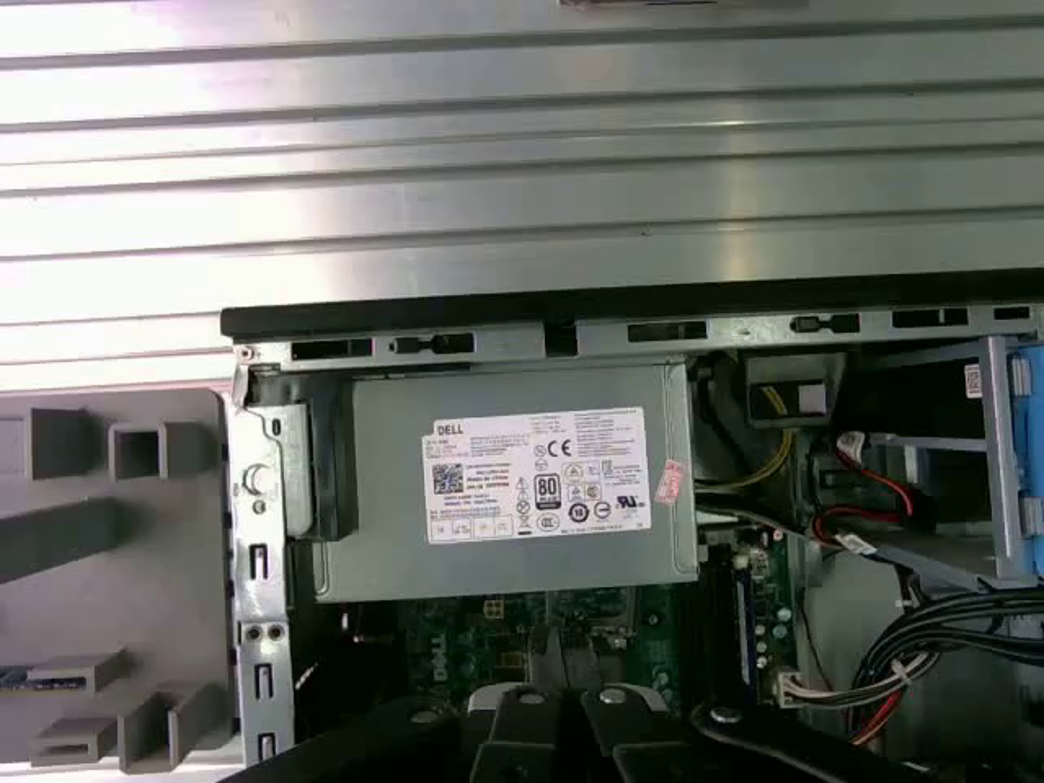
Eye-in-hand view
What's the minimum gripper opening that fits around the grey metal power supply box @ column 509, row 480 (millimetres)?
approx. 76 mm
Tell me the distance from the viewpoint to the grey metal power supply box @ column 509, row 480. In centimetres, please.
approx. 22.4 cm
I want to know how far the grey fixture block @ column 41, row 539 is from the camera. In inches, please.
approx. 12.4 in
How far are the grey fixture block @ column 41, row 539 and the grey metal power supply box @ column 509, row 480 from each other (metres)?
approx. 0.253 m
